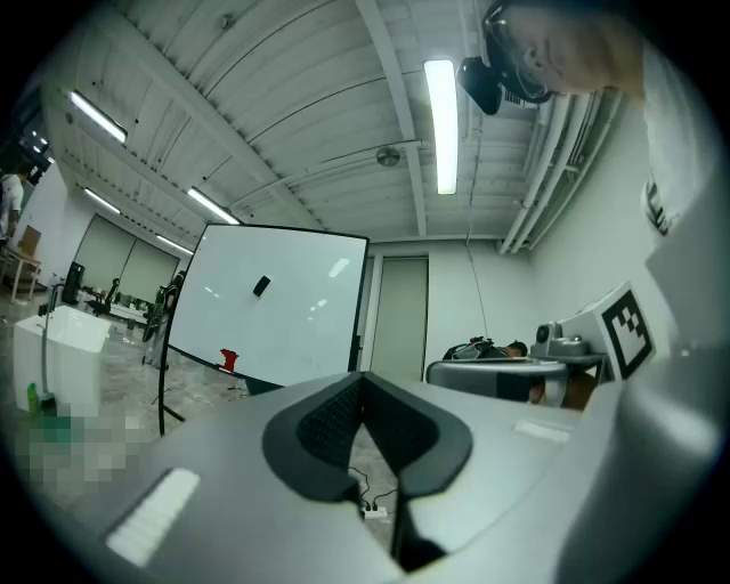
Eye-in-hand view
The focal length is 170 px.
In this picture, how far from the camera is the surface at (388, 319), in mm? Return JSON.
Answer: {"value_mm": 2187}
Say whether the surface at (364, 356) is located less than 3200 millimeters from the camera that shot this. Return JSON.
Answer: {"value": true}
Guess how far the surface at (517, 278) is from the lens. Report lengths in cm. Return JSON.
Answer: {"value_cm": 167.4}
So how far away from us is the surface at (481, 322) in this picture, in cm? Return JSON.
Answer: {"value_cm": 168.5}
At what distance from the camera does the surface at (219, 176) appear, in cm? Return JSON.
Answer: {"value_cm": 142.1}
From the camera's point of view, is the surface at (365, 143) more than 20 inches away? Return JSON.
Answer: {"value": true}
